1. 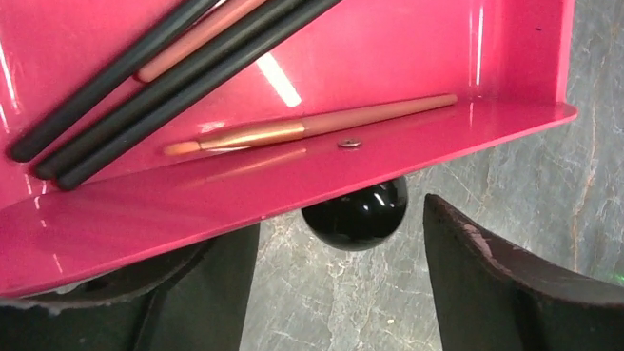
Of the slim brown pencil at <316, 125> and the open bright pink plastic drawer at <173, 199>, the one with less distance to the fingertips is the slim brown pencil.
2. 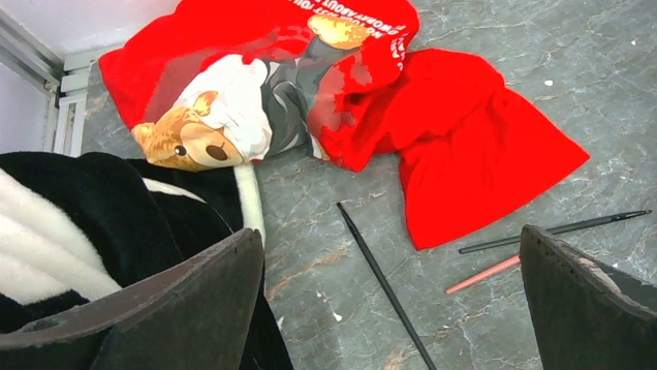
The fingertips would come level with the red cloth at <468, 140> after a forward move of 8 inches.
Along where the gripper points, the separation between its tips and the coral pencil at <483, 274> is 4 inches.
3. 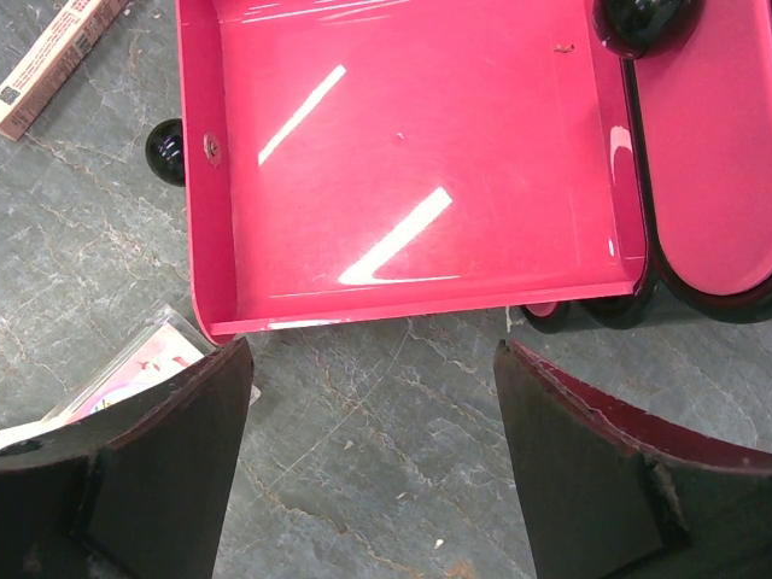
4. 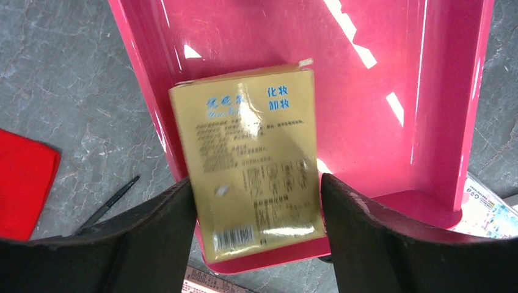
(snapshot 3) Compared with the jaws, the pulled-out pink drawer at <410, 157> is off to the right.
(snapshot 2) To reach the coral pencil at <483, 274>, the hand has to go right.
